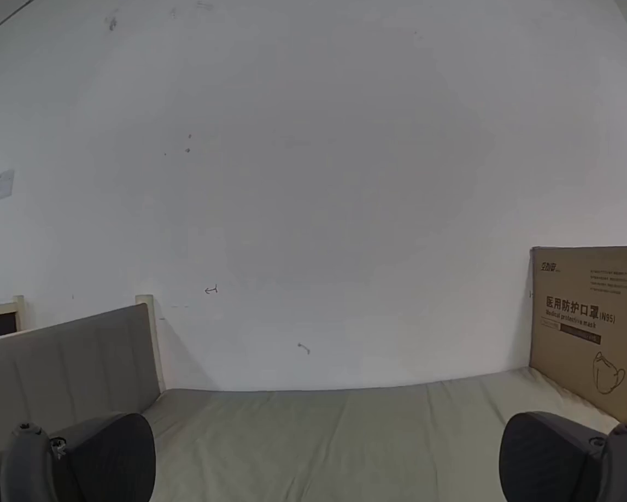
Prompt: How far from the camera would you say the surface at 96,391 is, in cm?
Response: 68.1 cm.

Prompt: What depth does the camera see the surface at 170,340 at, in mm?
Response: 1105 mm.

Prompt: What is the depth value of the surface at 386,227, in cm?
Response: 105.9 cm.

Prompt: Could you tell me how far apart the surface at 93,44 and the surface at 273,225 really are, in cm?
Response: 148.8 cm.

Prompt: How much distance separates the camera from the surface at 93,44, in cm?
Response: 117.0 cm.

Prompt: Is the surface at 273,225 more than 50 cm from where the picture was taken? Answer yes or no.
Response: Yes.

